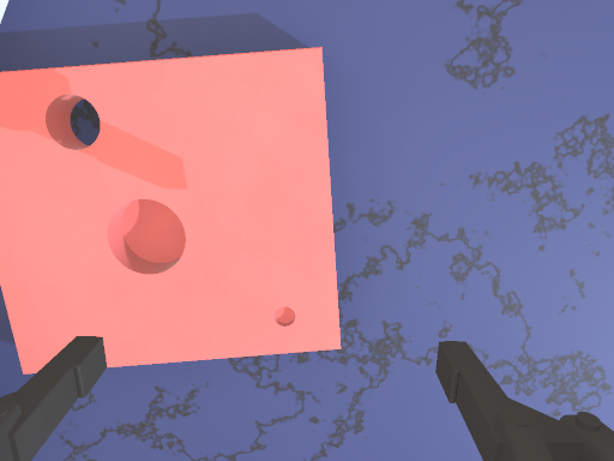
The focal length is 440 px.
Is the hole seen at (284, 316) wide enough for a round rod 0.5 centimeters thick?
yes

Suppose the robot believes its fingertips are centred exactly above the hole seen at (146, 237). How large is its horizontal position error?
~5.9 centimeters

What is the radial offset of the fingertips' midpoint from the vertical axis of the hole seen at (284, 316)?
~1.6 centimeters

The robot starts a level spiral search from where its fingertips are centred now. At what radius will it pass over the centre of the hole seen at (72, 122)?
~10.4 centimeters

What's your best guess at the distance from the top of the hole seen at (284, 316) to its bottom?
~0.4 centimeters

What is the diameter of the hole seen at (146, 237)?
~3.2 centimeters

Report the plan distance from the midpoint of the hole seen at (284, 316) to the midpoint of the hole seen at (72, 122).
~11.6 centimeters

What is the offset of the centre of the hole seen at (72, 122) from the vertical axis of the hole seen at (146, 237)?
~5.3 centimeters

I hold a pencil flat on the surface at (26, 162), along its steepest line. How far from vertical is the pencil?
~90 deg

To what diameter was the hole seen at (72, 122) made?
~2.1 centimeters

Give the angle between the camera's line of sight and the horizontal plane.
~76 deg

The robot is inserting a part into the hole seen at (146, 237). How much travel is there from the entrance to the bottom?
~1.6 centimeters

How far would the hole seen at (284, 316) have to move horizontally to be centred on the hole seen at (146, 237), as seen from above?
~6.7 centimeters

